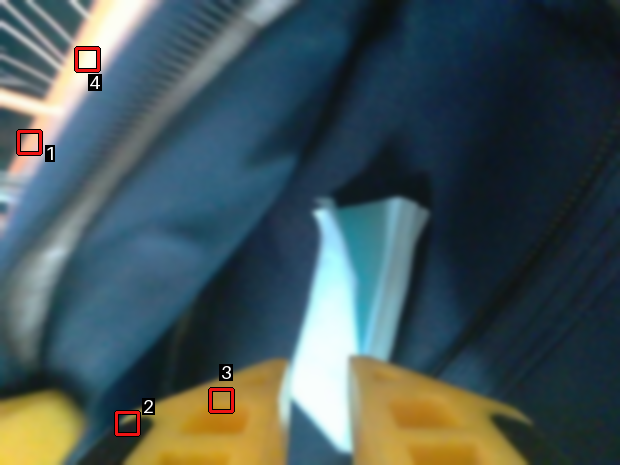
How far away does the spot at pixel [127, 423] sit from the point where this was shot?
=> 6.3 cm
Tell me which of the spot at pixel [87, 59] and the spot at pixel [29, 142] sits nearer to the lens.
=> the spot at pixel [87, 59]
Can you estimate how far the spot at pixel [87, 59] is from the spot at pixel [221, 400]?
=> 48.0 cm
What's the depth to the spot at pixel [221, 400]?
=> 7.1 cm
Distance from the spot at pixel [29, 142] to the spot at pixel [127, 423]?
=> 66.5 cm
